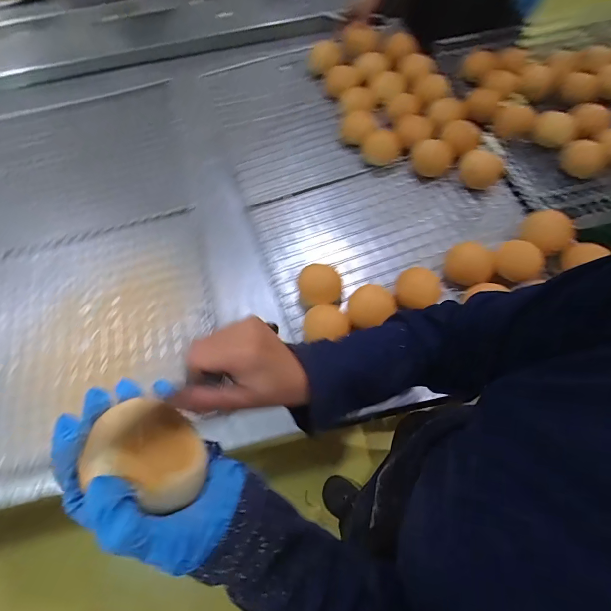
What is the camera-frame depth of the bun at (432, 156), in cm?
75.3
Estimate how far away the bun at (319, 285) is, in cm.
63.4
